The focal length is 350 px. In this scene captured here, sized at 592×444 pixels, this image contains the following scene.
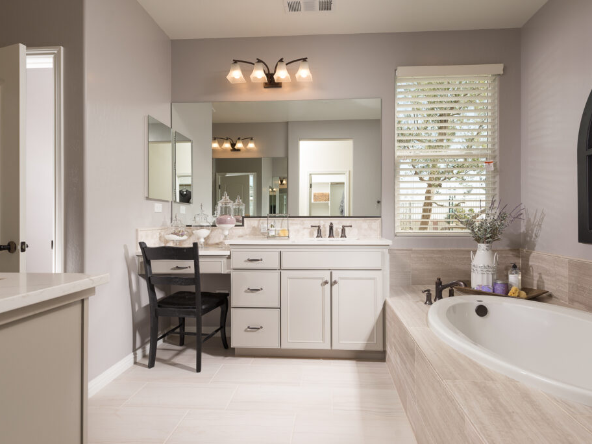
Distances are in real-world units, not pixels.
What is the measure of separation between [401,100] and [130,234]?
2.36 m

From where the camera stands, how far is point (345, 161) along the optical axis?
9.84ft

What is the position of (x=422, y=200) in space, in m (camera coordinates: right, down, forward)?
(1.08, -0.18, 2.94)

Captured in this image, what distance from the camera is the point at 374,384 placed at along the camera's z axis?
216 centimetres

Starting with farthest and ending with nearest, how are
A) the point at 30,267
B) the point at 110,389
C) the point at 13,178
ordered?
the point at 30,267 → the point at 110,389 → the point at 13,178

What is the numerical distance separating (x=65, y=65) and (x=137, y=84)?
54 cm

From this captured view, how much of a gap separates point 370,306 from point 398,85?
6.02ft

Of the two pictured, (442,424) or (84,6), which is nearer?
(442,424)

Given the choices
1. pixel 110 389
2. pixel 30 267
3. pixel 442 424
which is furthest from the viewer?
pixel 30 267

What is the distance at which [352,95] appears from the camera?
2.96 metres

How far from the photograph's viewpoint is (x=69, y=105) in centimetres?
207

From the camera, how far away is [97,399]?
2.03 m

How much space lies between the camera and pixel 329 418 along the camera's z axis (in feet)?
5.92

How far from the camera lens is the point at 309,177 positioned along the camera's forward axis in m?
3.05

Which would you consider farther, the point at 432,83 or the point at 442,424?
the point at 432,83

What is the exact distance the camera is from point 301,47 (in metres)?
2.98

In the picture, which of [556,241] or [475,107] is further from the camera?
[475,107]

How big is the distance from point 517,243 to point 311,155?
6.09ft

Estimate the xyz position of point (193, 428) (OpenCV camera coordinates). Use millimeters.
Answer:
(-502, 1013, 1740)

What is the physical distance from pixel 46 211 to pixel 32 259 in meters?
0.41

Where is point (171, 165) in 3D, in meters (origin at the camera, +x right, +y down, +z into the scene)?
(-1.05, -0.48, 3.00)

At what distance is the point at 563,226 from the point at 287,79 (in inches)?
91.3

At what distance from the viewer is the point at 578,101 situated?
2096mm
